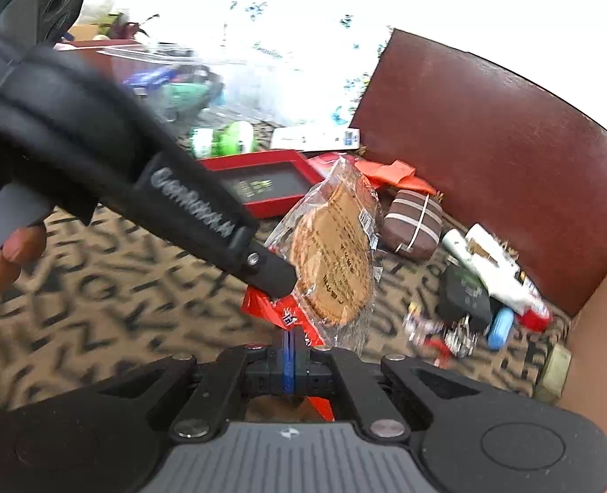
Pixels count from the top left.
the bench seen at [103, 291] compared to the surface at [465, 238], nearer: The bench seen at [103, 291].
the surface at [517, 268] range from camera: 354 millimeters.
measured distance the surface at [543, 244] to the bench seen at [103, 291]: 466 millimeters.
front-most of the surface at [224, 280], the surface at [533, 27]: The surface at [224, 280].
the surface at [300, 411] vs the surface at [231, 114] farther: The surface at [231, 114].
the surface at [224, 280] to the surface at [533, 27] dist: 506 millimeters.
